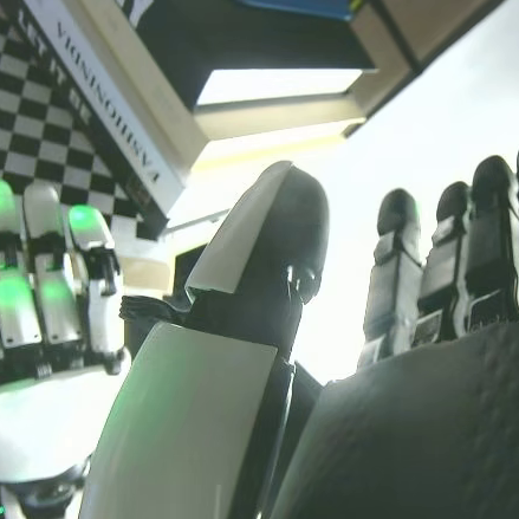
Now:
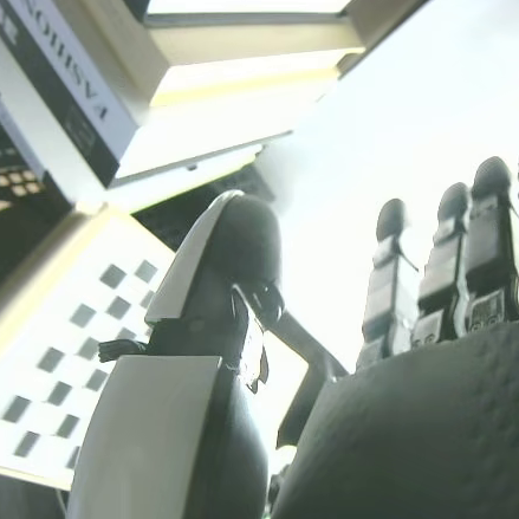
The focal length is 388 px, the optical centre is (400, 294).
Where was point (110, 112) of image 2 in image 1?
[161, 177]
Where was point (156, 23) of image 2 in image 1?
[201, 110]
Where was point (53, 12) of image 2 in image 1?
[121, 101]
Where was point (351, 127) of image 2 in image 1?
[355, 181]
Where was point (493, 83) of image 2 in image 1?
[476, 143]
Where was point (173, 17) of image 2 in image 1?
[214, 106]
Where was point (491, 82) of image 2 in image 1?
[474, 142]
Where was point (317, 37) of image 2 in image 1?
[324, 113]
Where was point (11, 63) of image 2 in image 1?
[78, 137]
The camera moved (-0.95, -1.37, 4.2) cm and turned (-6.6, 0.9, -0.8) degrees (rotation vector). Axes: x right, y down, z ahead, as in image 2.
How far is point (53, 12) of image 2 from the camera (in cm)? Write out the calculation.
Match in image 1: (121, 101)
Lens distortion: too large to triangulate
Estimated depth ~ 18.2 cm
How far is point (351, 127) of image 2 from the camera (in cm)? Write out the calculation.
Match in image 1: (355, 181)
Lens distortion: small
Corrected for the turn = (355, 181) rotated by (6.6, -0.9, 0.8) degrees = (349, 130)
Shift in y = 130 - 127 = 3 px, too small to triangulate
Estimated depth ~ 51.9 cm
